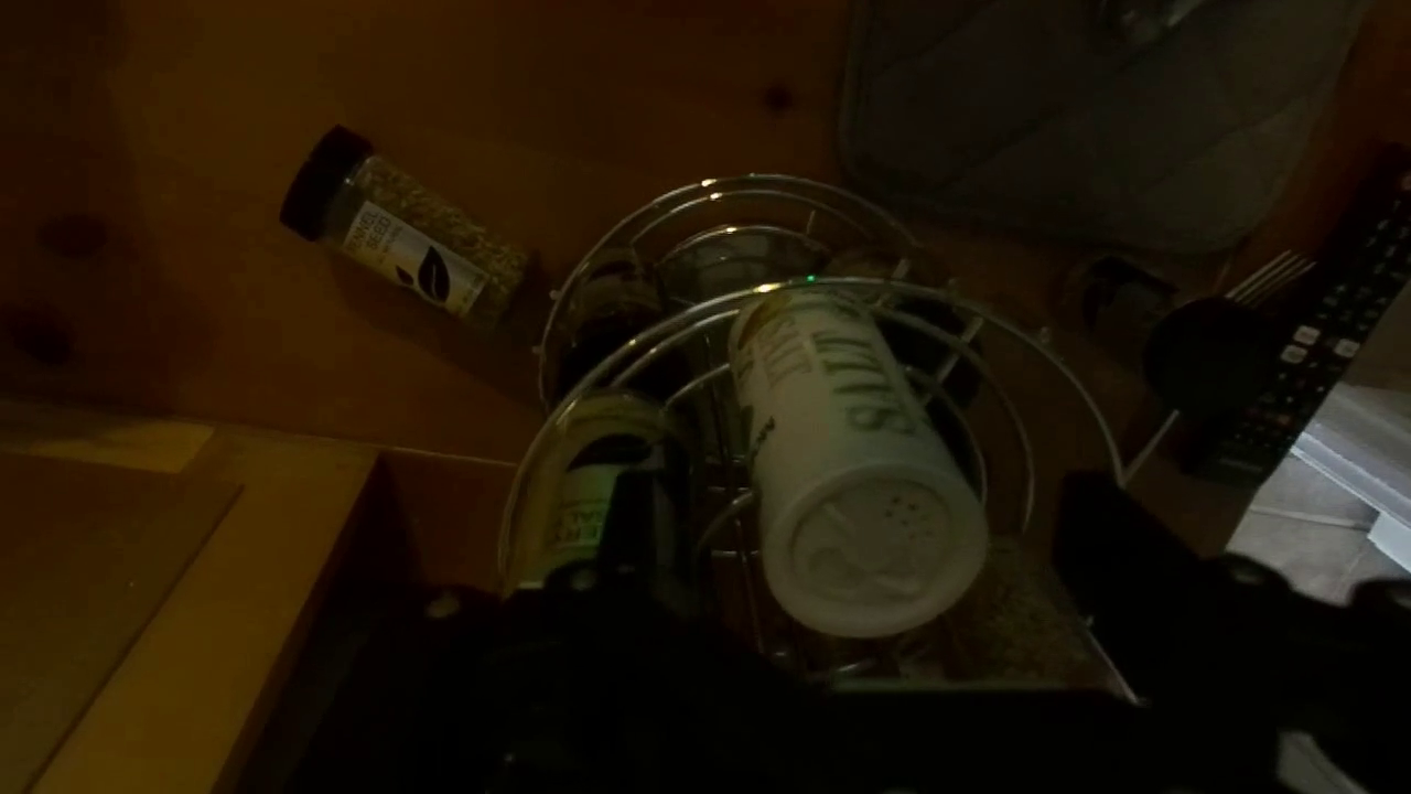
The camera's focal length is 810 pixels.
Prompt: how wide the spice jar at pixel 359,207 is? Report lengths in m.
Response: 0.037 m

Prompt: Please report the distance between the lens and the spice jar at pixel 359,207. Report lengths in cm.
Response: 30.2 cm

